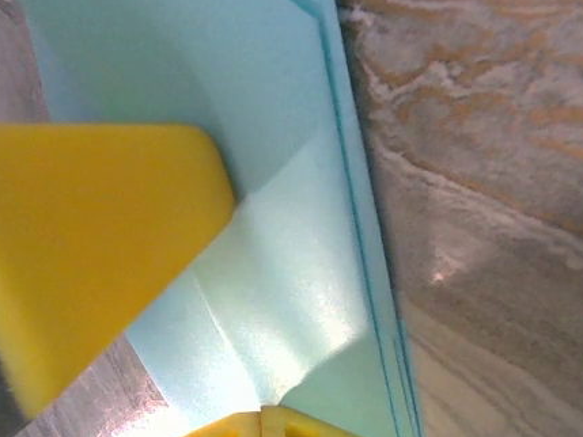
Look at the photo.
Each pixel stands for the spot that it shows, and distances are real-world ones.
how far the spot at (449, 367) from the spot at (273, 338)
3.1 cm
How far is the spot at (483, 285) from me, looking through this camera?
5.8 cm
Of the spot at (215, 386) and the spot at (385, 420), is the latter farther from the camera?
nope
